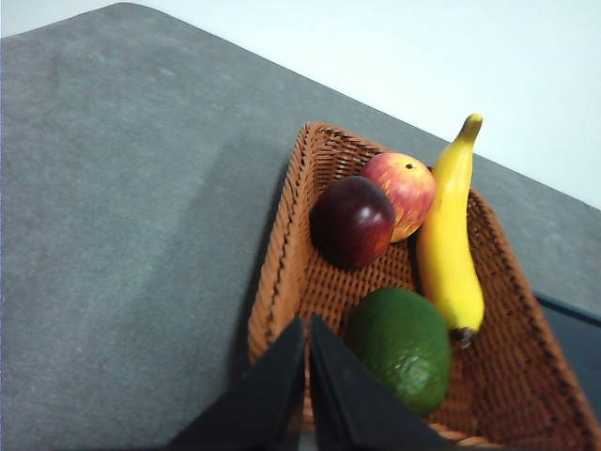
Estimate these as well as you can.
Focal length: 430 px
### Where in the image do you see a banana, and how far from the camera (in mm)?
(x=450, y=244), 346 mm

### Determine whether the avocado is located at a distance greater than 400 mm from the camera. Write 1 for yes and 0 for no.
0

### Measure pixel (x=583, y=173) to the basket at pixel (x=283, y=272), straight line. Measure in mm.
roughly 760 mm

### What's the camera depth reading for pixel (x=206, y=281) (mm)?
That's 278 mm.

